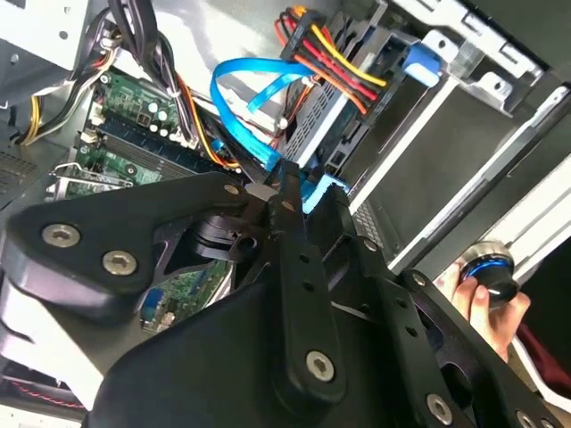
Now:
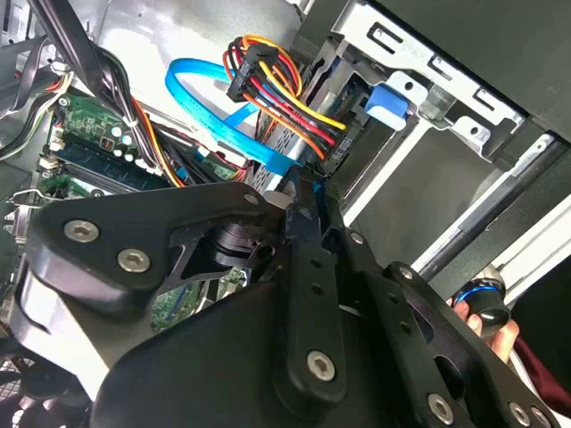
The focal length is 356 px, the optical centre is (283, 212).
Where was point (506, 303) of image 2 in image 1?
[515, 278]
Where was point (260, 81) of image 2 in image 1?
[311, 43]
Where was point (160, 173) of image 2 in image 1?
[193, 146]
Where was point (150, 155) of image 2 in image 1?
[188, 127]
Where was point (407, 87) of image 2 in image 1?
[440, 45]
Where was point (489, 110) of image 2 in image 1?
[513, 63]
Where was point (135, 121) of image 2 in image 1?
[178, 92]
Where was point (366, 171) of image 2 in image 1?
[399, 126]
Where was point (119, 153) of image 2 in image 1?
[155, 128]
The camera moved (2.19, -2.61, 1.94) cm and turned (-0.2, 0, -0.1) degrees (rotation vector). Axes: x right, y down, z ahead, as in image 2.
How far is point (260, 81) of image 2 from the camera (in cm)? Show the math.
Match in image 1: (311, 43)
Lens distortion: small
Without the rotation = (311, 43) rotated by (0.2, 0, 0.1) degrees = (311, 42)
Disparity in x = 311 - 260 = 51 px
Pixels from centre = 311 - 283 = 28 px
Depth = (focal length × move right - pixels from centre × move ahead) / disparity = (356 × 2.19 - 28 × 1.94) / 51 = (779.64 - 54.32) / 51 = 725.32 / 51 = 14.2 cm
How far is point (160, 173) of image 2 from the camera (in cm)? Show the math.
Match in image 1: (193, 146)
Lens distortion: small
Without the rotation = (193, 146) rotated by (0.2, 0, 0.1) degrees = (193, 145)
Disparity in x = 193 - 160 = 33 px
Pixels from centre = 193 - 283 = -90 px
Depth = (focal length × move right - pixels from centre × move ahead) / disparity = (356 × 2.19 - (-90) × 1.94) / 33 = (779.64 - (-174.6)) / 33 = 954.24 / 33 = 28.9 cm
